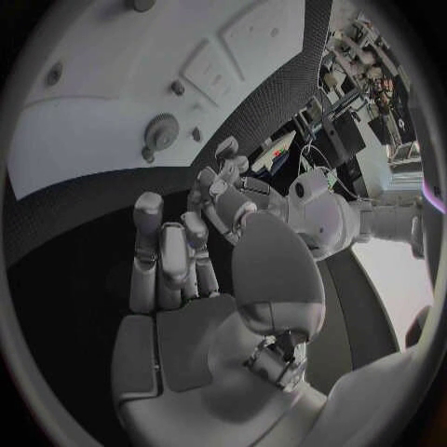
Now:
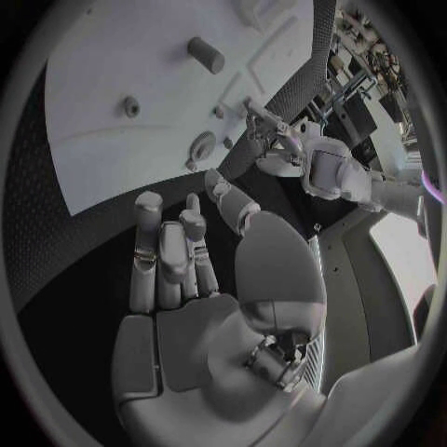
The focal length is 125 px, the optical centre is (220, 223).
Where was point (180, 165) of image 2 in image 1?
[135, 153]
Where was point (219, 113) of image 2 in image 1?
[179, 89]
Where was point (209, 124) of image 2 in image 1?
[167, 102]
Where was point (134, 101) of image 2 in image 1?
moved
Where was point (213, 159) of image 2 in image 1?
[181, 153]
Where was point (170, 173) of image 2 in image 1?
[123, 162]
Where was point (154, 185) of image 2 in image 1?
[104, 175]
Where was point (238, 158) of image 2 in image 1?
[215, 159]
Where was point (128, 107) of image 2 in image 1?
moved
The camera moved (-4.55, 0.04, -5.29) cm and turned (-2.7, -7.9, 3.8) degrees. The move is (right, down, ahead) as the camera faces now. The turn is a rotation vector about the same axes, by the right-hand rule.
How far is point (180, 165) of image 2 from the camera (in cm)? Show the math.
Match in image 1: (135, 153)
Lens distortion: too large to triangulate
Depth by eye ≈ 24.1 cm
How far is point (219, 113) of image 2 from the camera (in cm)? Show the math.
Match in image 1: (179, 89)
Lens distortion: too large to triangulate
Depth by eye ≈ 17.3 cm
